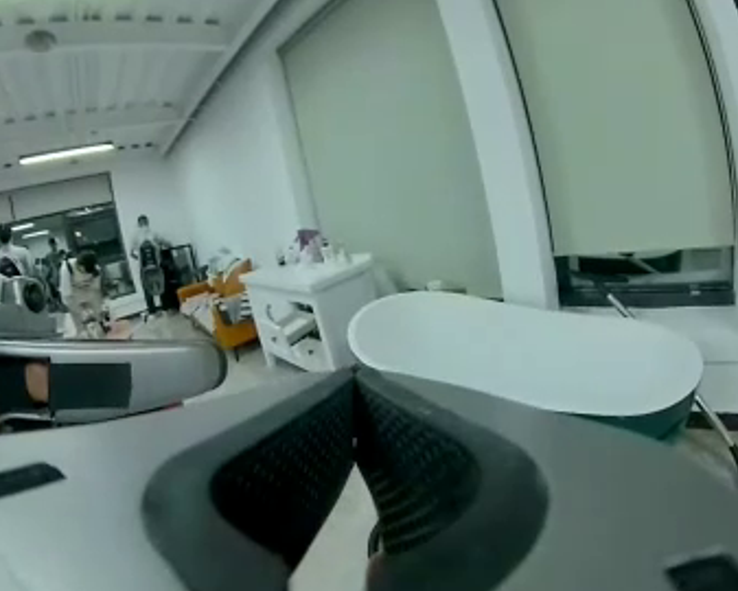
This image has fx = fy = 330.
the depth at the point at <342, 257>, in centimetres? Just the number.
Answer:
208.9
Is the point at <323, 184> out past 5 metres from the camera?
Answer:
no
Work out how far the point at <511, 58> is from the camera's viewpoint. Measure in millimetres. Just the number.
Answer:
1156
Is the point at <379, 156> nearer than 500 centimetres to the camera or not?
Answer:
yes
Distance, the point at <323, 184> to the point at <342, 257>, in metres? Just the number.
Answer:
0.687
